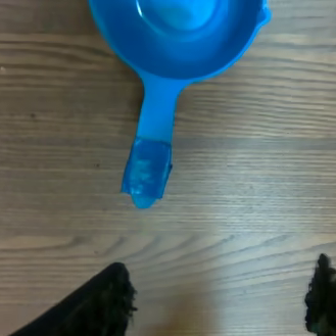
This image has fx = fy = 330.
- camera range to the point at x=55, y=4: 21.4cm
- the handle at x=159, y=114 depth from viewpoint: 19.0cm
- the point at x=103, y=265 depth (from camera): 31.2cm
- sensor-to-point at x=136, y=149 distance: 20.2cm
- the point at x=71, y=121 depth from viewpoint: 24.9cm
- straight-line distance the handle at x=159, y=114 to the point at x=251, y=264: 17.8cm
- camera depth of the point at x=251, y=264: 29.6cm
